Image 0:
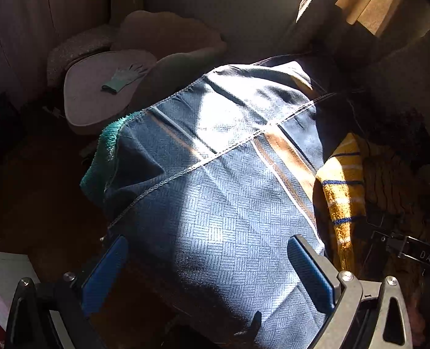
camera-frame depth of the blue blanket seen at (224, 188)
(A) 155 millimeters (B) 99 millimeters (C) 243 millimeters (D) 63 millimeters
A
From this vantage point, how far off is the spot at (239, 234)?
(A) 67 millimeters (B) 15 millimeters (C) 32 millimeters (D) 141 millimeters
D
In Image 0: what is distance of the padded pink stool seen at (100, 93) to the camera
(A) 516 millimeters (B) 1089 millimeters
A
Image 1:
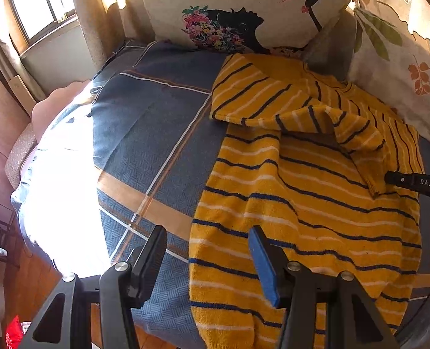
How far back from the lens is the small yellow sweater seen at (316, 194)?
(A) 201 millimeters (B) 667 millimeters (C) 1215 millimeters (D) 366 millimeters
A
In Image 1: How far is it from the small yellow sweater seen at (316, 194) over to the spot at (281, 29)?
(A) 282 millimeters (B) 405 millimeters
A
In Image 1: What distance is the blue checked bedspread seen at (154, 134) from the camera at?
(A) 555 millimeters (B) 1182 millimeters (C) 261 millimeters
C
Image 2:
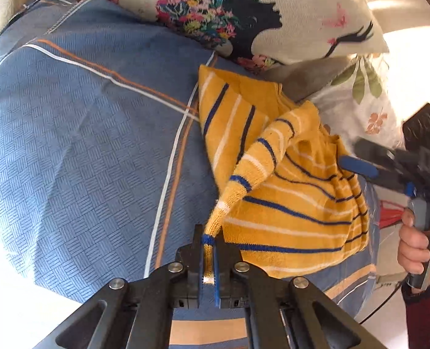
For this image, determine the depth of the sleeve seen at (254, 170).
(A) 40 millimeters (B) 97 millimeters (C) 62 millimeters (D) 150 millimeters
D
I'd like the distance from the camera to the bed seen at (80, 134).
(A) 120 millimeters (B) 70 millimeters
A
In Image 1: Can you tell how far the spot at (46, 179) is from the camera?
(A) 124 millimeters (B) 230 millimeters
B
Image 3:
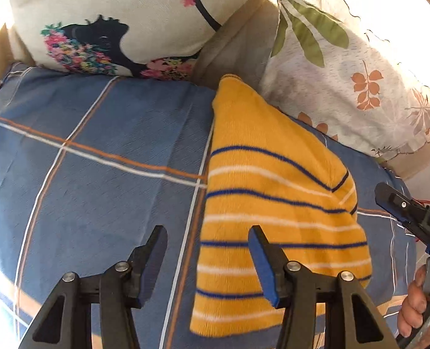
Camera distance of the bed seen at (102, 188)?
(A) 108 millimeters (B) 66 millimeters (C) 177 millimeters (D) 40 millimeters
C
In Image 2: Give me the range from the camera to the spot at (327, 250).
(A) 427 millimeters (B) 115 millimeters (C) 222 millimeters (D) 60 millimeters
C
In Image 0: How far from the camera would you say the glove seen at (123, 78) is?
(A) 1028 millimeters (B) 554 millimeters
B
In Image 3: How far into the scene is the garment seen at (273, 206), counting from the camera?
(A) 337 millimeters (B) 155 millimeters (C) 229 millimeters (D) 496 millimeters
B
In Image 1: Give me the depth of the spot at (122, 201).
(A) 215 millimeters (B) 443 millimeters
A
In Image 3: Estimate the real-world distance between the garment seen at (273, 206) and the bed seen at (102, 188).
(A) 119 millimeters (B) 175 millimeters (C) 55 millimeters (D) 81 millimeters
B
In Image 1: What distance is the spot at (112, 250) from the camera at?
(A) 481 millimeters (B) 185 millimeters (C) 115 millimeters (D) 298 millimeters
B
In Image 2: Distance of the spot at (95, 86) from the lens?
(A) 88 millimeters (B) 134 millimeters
B
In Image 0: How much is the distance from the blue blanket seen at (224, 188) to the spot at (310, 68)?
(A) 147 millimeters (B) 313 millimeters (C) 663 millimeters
B
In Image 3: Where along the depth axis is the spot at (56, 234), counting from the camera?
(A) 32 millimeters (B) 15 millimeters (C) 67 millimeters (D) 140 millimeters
D
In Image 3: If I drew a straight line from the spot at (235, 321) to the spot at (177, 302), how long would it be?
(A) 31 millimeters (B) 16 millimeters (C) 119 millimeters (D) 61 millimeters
D
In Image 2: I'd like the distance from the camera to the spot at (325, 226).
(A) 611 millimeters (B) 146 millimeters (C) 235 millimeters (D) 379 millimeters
C
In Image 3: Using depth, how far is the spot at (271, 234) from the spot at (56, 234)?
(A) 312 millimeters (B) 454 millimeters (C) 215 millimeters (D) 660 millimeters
C
